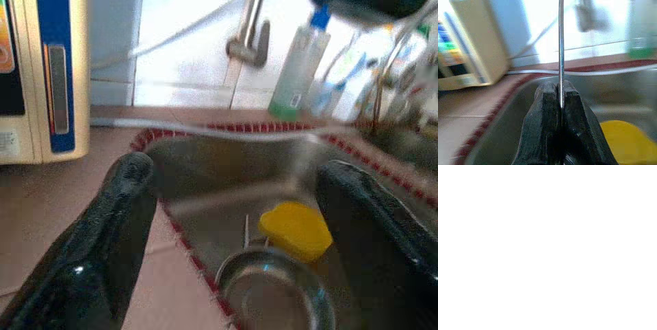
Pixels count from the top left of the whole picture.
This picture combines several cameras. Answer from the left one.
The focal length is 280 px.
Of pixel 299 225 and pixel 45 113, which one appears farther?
pixel 299 225

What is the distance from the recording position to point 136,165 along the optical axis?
90 mm

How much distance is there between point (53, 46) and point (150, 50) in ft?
0.713

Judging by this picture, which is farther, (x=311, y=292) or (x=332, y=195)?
(x=311, y=292)

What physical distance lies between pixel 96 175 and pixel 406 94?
0.820 m

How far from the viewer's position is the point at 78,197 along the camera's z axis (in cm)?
23.7

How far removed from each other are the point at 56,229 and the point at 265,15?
439 millimetres

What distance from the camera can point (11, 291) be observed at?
0.533 feet

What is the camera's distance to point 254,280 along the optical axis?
38.7 cm

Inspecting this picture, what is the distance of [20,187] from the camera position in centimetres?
22.8

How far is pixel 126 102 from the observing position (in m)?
0.408

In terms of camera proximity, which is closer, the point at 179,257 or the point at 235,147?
the point at 179,257

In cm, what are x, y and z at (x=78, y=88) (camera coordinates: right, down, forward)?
(-11.0, -5.7, 21.2)

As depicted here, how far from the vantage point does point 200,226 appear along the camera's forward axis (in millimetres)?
444

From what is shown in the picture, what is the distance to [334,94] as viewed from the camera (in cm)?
56.8

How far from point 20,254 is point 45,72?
0.124 meters

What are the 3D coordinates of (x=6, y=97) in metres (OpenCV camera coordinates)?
(-0.145, -0.045, 0.185)
